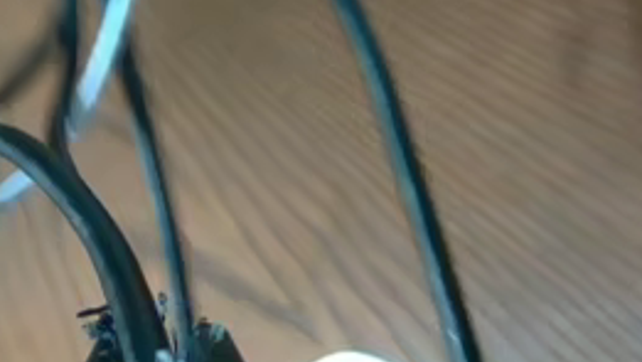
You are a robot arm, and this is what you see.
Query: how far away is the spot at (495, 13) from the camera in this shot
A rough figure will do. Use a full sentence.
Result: The picture puts the spot at (495, 13) at a depth of 268mm.
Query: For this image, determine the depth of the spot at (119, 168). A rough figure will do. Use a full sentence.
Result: In camera coordinates, the spot at (119, 168) has a depth of 368mm.
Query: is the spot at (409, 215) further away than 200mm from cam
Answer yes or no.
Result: yes
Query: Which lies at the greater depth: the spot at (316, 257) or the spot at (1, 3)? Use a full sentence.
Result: As for the spot at (316, 257) and the spot at (1, 3), the farther away is the spot at (1, 3).
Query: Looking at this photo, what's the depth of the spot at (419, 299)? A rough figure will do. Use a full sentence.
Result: The camera sees the spot at (419, 299) at a depth of 254mm.
